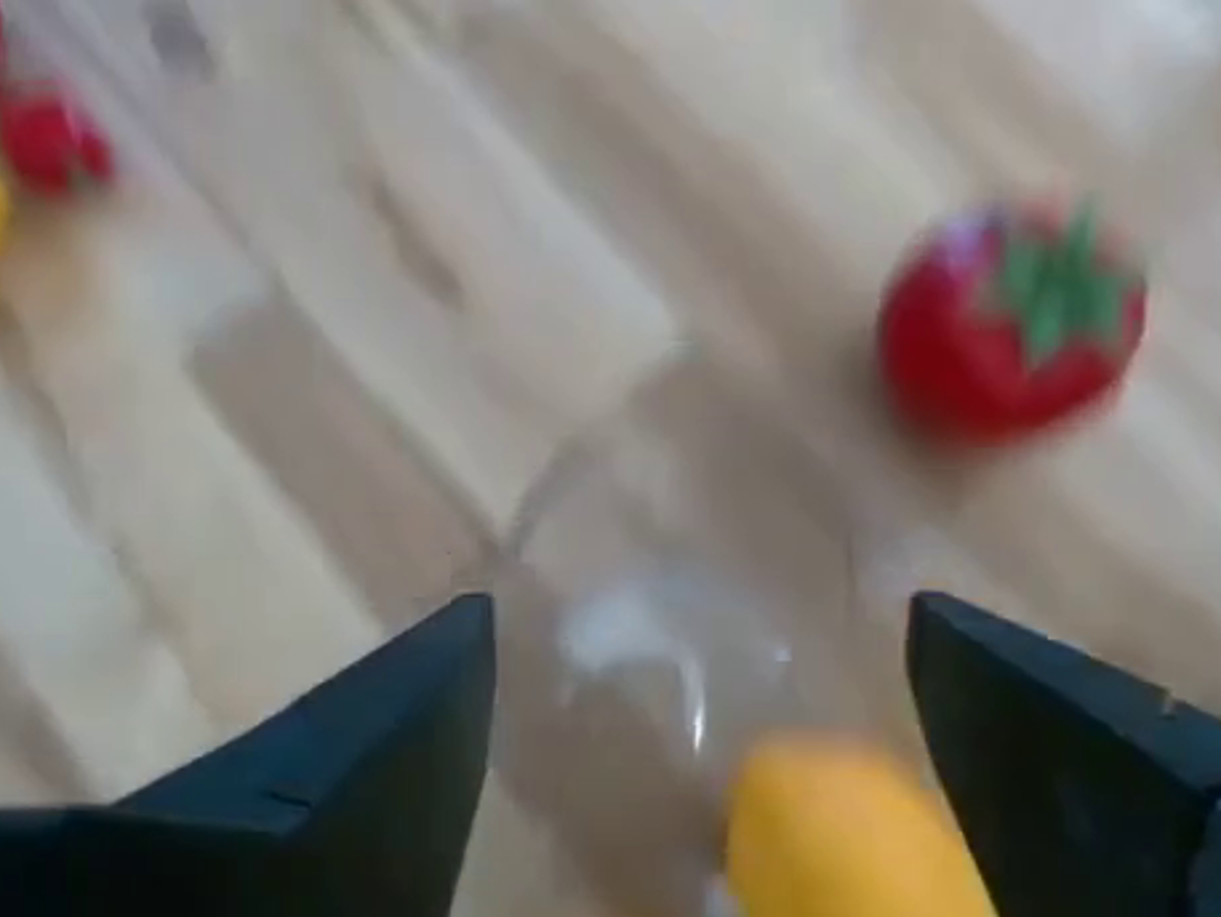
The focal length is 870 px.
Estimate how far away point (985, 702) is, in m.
0.09
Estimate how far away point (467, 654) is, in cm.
8.8
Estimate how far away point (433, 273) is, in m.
0.28
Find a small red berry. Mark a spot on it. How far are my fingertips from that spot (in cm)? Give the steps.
Where the fingertips would meet: at (724, 631), depth: about 10.9 cm
Small red berry: at (54, 147), depth: about 26.9 cm
Ahead = object depth - fingertip depth = 26.9 - 10.9 = 16.0 cm
Right of the fingertips: about -19.4 cm
Down from the fingertips: about -12.4 cm
Distance = sqrt(ahead^2 + right^2 + down^2) = sqrt(16.0^2 + (-19.4)^2 + (-12.4)^2) = 28.0 cm
